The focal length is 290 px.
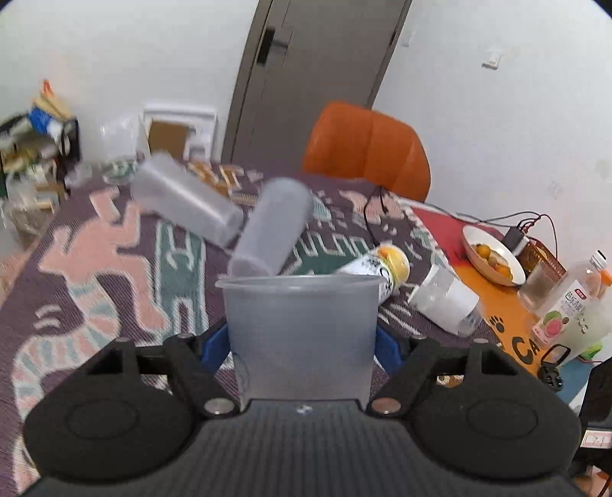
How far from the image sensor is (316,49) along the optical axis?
131.0 cm

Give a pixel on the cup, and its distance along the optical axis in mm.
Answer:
[300,333], 105 mm

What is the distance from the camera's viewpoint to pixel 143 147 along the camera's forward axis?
1327mm

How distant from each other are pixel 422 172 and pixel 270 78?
1.056 m

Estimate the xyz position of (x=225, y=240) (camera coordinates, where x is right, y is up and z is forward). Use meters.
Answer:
(-0.097, 0.018, 0.344)

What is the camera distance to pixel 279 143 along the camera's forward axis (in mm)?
1667

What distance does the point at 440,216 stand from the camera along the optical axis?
67.9cm

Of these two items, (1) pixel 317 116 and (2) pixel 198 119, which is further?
(1) pixel 317 116

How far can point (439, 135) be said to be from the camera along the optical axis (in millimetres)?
1113

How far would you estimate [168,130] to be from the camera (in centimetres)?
137.5

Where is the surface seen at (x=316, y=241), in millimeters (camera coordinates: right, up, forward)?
(20, 21, 421)

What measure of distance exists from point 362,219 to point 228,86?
1346 millimetres

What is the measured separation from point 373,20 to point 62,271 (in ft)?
6.061

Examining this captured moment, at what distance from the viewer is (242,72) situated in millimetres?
1317

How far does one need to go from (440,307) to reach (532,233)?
0.697 m

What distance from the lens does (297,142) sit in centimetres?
169.4

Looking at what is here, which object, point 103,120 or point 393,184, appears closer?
point 393,184

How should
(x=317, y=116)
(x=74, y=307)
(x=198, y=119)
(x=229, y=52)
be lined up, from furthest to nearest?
(x=317, y=116), (x=198, y=119), (x=229, y=52), (x=74, y=307)
